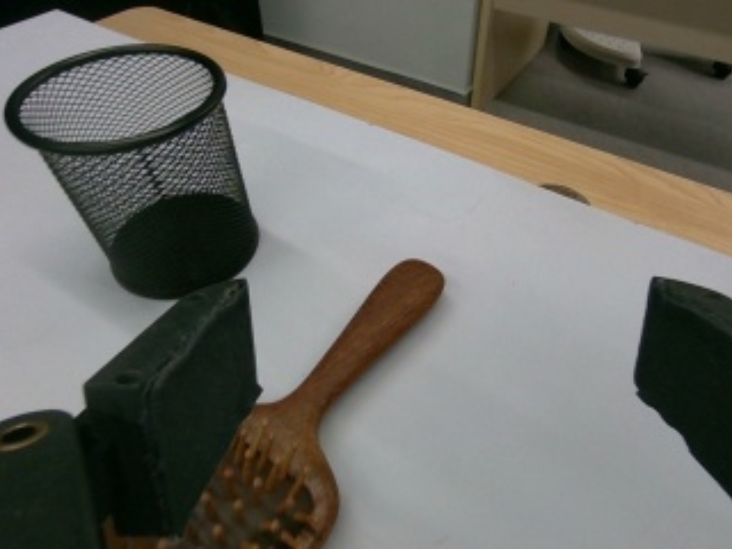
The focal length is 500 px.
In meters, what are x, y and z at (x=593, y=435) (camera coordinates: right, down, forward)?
(0.100, 0.071, 0.211)

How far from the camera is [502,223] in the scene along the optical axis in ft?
0.996

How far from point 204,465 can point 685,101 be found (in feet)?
6.203

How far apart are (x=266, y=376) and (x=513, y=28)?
5.109 feet

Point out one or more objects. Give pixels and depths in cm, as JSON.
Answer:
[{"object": "handle", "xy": [371, 319], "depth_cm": 23.7}]

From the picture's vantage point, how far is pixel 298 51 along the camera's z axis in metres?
1.754

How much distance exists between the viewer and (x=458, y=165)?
0.343 m

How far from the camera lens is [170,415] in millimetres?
69

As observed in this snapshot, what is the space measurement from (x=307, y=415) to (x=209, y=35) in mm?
484

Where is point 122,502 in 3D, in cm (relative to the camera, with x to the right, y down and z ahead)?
(-3.2, 3.0, 6.8)

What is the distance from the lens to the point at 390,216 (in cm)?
31.2

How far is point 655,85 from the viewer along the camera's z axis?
1.597 meters

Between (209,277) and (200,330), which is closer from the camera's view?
(200,330)

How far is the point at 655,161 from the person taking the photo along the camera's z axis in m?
1.324

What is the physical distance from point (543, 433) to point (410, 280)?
0.095m

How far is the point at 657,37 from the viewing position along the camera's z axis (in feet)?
3.644

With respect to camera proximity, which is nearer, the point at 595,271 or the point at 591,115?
the point at 595,271

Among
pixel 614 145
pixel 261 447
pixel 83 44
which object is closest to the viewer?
pixel 261 447
